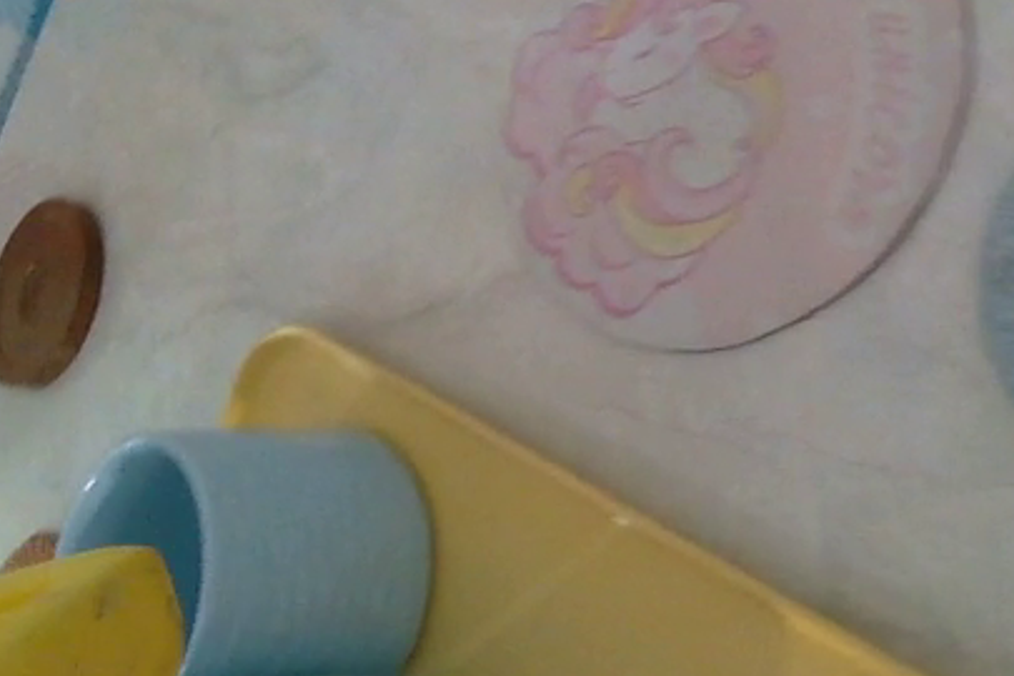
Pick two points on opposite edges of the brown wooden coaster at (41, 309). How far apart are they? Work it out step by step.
True span ≈ 10.5 cm
Opposite edges: (21, 385), (67, 200)
Span in the image = √((67 − 21)² + (385 − 200)²) = 191 px
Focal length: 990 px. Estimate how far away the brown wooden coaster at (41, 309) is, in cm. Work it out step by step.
Distance from the camera = focal length × true span / span in the image = 990 × 10.5 / 191 = 54.4 cm
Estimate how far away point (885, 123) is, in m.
0.293
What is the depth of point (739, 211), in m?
0.314
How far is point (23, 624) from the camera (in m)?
0.074
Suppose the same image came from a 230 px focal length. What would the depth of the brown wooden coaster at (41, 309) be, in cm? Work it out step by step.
Distance from the camera = focal length × true span / span in the image = 230 × 10.5 / 191 = 12.6 cm
